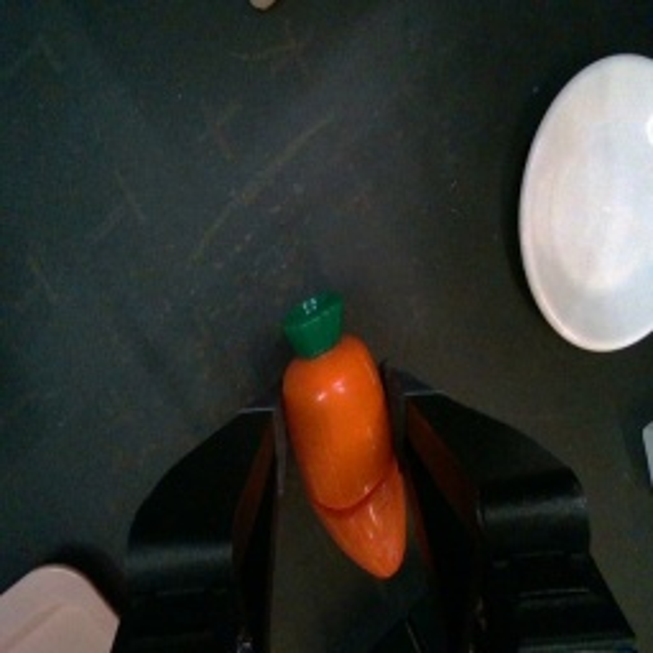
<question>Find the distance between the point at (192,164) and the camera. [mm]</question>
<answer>155</answer>
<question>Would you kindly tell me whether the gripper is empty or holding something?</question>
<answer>The gripper has a toy carrot between its fingers.</answer>
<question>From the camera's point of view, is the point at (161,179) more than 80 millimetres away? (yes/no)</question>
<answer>Yes</answer>
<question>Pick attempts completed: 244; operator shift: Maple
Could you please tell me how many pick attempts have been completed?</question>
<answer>244 pick attempts have been completed.</answer>
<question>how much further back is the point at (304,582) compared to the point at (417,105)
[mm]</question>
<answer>26</answer>
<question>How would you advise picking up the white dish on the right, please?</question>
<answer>Gently, by its rim</answer>
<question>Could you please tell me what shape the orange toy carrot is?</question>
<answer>Long, tapering to a tip</answer>
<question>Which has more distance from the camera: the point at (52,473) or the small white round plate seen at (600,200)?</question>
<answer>small white round plate seen at (600,200)</answer>
